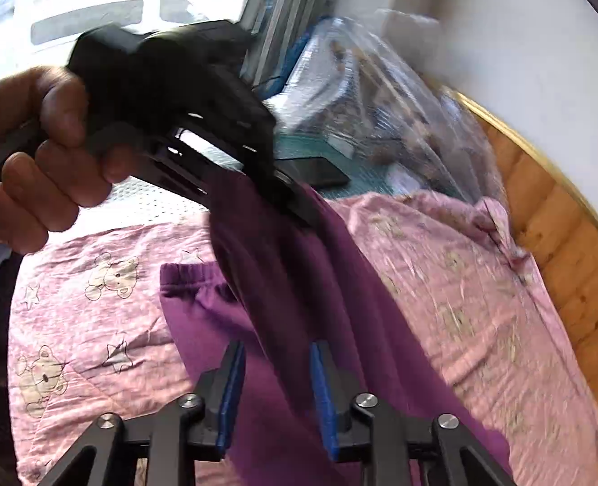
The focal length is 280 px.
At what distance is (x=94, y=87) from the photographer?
3.15 inches

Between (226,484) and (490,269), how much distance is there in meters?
0.567

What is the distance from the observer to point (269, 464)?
16.4 centimetres

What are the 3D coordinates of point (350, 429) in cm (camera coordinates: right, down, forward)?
(1.6, 5.3, 6.6)

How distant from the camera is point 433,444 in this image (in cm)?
5.8

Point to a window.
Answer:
(77, 15)

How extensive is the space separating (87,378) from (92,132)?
0.732 ft

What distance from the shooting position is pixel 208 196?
0.121 meters

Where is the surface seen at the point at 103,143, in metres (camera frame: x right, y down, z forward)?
(-0.082, -0.046, 0.092)

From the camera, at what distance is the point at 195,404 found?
69 millimetres

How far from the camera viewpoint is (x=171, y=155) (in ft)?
0.361

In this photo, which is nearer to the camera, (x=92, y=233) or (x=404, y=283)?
(x=92, y=233)

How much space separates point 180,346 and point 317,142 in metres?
0.513

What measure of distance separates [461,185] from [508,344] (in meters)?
0.328

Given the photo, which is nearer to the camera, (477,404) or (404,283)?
(477,404)

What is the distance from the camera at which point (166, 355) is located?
223mm

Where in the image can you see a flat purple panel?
(199,303)

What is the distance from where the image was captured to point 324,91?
1.688 feet

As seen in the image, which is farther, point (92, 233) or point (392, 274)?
point (392, 274)
